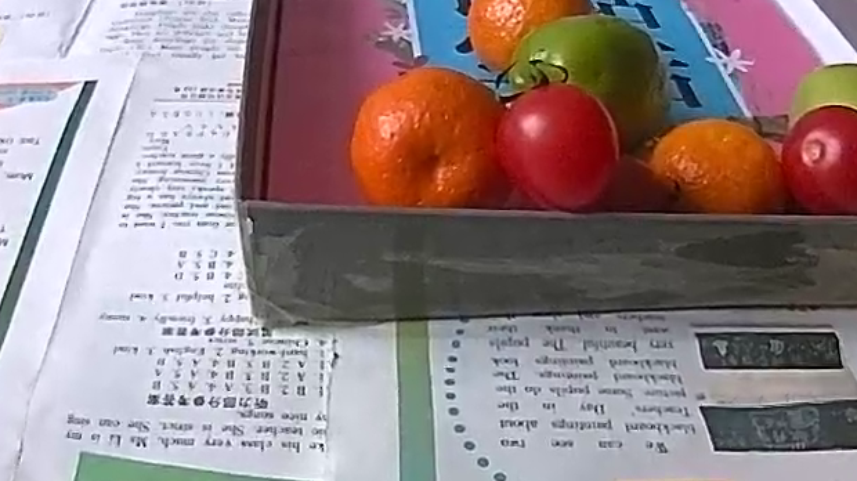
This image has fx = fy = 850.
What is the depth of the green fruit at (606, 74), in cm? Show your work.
True size ≈ 4.5 cm
Edges: (527, 34), (667, 106)
Apparent size = √((667 - 527)² + (106 - 34)²) = 157 px
Depth = focal length × true size / apparent size = 850 × 4.5 / 157 = 24.4 cm
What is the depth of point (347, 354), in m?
0.208
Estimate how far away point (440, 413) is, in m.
0.199
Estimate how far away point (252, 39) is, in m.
0.234
